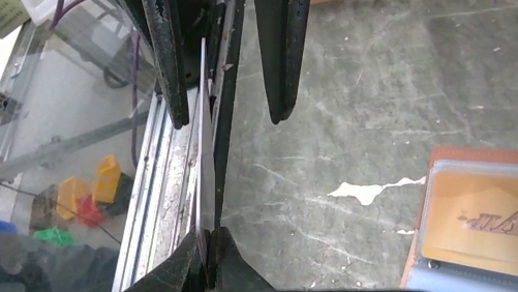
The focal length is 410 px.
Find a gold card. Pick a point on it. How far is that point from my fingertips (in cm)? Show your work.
Where the fingertips would meet: pixel (218, 230), depth ≈ 14.9 cm
Gold card: pixel (486, 221), depth ≈ 23.2 cm
Ahead = object depth - fingertip depth = 23.2 - 14.9 = 8.3 cm
Right of the fingertips ≈ 15.2 cm
Down from the fingertips ≈ 0.4 cm
Straight-line distance = √(ahead² + right² + down²) = √(8.3² + 15.2² + 0.4²) = 17.3 cm
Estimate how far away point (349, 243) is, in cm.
29.1
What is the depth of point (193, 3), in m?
0.48
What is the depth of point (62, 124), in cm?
61.6
